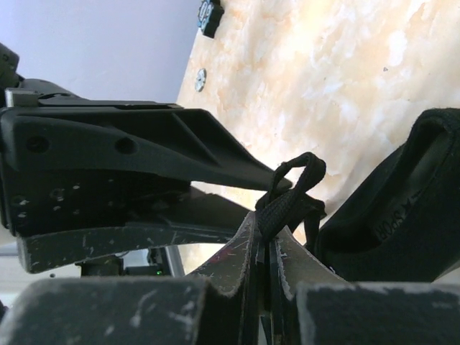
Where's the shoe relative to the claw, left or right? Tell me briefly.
Right, that's it.

